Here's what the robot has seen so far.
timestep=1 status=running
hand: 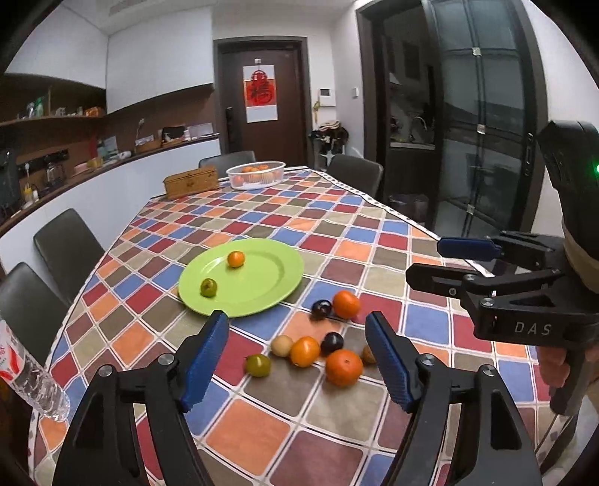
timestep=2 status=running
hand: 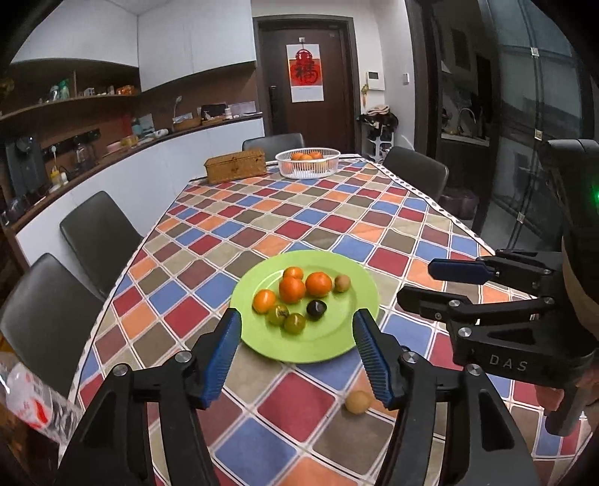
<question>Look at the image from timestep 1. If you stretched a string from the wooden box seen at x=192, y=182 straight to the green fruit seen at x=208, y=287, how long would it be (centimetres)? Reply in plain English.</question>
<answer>I get 76.3cm.</answer>
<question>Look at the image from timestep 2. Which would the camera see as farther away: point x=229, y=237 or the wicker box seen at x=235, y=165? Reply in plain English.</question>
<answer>My answer is the wicker box seen at x=235, y=165.</answer>
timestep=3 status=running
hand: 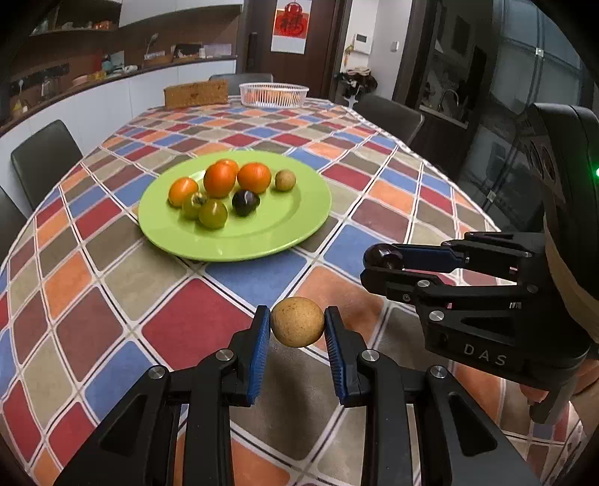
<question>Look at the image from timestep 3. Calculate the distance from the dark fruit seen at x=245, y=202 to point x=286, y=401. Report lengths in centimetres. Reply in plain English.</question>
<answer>Close to 17.9cm.</answer>
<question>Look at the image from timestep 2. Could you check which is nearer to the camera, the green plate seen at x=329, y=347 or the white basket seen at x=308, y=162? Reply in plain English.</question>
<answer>That would be the green plate.</answer>
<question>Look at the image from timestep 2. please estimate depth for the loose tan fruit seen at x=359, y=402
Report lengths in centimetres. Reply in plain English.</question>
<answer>The loose tan fruit seen at x=359, y=402 sits about 19.7cm away.</answer>
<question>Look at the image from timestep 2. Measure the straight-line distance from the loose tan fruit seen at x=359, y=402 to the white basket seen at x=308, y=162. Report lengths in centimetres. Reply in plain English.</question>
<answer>Somewhere around 73.7cm.</answer>
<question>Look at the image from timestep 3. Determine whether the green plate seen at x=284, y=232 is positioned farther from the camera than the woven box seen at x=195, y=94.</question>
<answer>No</answer>
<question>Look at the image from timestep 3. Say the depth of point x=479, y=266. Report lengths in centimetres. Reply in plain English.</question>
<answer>Looks like 12.5cm.</answer>
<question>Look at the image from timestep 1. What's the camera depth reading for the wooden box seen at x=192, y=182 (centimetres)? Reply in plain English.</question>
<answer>About 91.9cm.</answer>
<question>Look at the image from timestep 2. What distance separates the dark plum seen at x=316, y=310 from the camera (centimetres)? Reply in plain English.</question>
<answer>30.5cm.</answer>
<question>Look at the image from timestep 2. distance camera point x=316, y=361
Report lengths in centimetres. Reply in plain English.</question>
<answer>Point x=316, y=361 sits about 24.7cm away.</answer>
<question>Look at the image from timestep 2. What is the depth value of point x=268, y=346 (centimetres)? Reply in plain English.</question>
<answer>27.2cm from the camera.</answer>
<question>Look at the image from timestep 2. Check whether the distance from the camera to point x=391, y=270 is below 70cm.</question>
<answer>Yes</answer>
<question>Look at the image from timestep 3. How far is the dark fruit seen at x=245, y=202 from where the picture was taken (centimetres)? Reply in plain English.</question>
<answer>About 22.1cm from the camera.</answer>
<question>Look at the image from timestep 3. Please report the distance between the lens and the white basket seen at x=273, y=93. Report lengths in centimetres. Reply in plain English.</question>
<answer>The white basket seen at x=273, y=93 sits about 65.9cm away.</answer>
